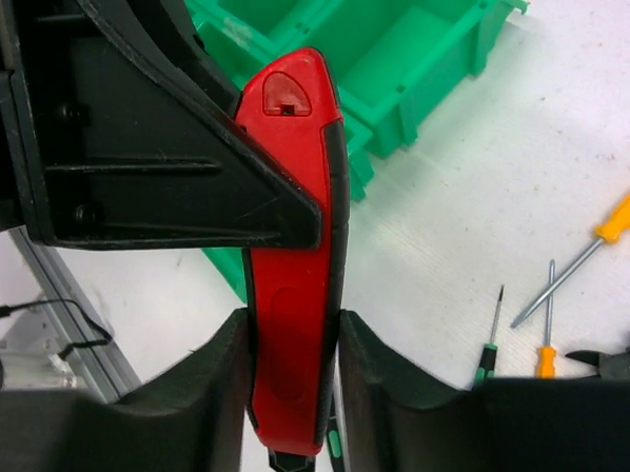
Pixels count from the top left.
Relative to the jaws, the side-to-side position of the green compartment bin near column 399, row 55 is 11 centimeters right.
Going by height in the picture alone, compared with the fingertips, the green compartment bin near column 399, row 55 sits higher.
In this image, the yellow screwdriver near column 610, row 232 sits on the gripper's right.
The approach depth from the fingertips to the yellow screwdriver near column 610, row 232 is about 13 centimeters.
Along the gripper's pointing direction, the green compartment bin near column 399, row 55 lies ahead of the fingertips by 34 centimeters.
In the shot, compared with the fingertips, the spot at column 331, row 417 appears lower.
